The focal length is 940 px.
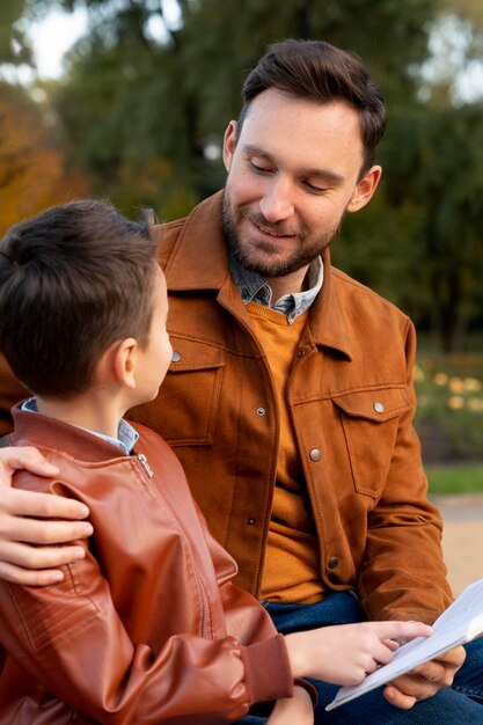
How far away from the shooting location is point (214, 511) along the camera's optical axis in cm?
226

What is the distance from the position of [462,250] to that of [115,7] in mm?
7786

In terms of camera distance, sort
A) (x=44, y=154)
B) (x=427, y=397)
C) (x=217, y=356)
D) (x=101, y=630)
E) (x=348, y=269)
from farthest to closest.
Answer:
(x=348, y=269)
(x=44, y=154)
(x=427, y=397)
(x=217, y=356)
(x=101, y=630)

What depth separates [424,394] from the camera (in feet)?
30.6

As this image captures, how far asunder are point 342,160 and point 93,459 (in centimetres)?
116

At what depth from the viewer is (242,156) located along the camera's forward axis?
238 centimetres

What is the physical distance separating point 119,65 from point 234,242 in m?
17.0

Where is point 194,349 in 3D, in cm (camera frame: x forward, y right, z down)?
(228, -12, -3)

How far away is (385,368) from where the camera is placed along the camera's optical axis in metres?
2.54

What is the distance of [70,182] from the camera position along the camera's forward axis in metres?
17.0

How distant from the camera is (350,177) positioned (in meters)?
2.50

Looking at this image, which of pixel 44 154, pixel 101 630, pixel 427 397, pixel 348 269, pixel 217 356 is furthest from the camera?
pixel 348 269

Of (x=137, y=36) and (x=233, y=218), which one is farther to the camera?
(x=137, y=36)

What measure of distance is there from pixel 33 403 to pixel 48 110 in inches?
897

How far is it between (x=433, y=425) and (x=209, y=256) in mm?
6866

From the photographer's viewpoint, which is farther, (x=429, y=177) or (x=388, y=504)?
(x=429, y=177)

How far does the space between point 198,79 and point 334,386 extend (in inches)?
541

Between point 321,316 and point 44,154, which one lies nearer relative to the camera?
point 321,316

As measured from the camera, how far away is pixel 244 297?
2.42 metres

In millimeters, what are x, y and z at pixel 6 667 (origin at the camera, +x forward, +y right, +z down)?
(1682, -421, 546)

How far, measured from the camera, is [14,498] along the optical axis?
1.56 m

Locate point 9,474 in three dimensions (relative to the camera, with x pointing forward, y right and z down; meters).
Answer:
(1.61, -0.40, 0.19)

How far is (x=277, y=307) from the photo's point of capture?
2465 mm
